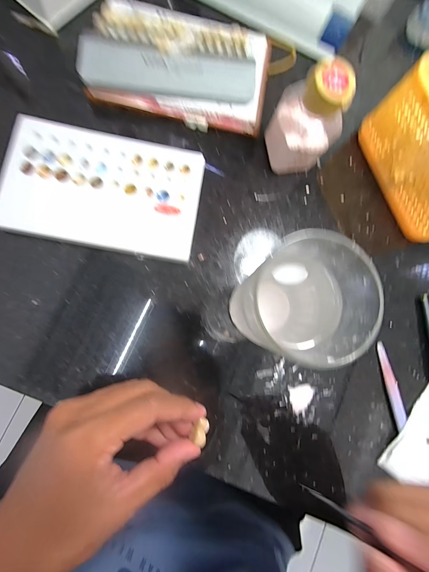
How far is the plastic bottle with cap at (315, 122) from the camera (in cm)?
19.7
